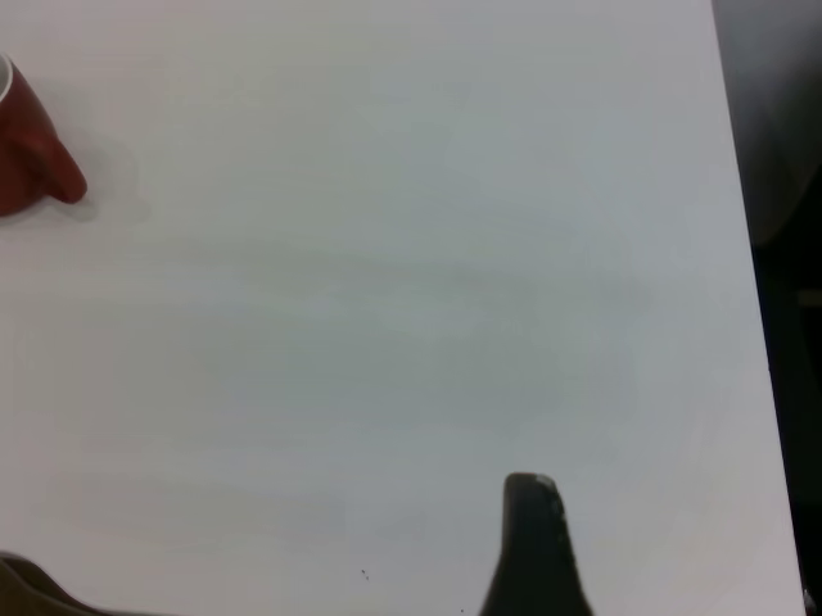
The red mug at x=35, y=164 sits 506mm from the camera.
